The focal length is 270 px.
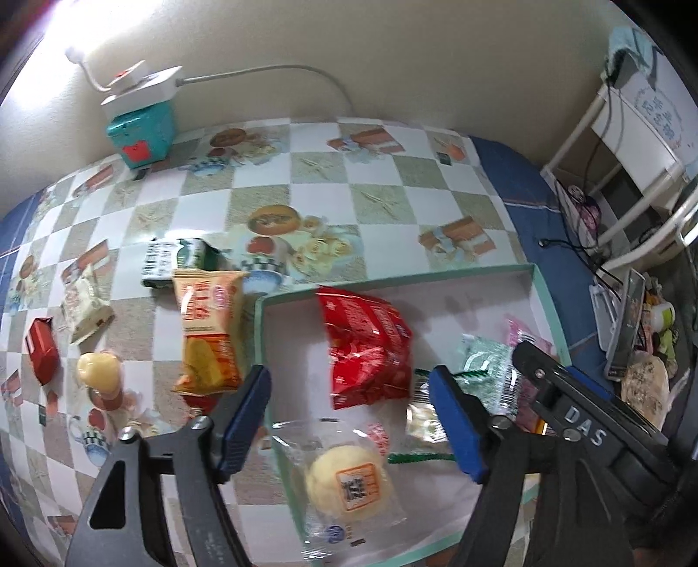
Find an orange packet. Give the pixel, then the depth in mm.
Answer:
[209, 327], 166 mm

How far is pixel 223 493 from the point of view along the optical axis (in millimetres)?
153

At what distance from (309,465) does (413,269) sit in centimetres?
19.6

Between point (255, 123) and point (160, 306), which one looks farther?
point (255, 123)

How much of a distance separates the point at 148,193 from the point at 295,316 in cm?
25.5

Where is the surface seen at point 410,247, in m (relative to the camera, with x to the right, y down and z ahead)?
(0.063, -0.053, 0.262)

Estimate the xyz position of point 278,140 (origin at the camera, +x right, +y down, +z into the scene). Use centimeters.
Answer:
(-9.1, -21.0, 30.0)

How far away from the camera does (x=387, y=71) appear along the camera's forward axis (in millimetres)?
275

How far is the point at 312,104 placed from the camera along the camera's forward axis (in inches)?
12.38

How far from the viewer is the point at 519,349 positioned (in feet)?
0.476

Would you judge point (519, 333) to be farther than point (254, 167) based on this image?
No

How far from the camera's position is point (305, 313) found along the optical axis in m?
0.211

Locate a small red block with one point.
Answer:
(41, 355)

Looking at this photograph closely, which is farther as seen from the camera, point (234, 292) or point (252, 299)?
point (252, 299)

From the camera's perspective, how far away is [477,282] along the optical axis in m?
0.252

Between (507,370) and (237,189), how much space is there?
315 mm

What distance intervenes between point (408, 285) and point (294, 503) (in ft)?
0.636

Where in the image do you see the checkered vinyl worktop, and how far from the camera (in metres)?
(305, 196), 0.268 metres

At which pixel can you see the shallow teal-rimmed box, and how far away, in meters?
(547, 302), 0.239 meters

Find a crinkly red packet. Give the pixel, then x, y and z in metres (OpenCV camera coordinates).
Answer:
(366, 349), at (0.013, 0.034, 0.180)

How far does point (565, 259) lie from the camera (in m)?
0.308

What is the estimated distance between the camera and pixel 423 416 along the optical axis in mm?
174
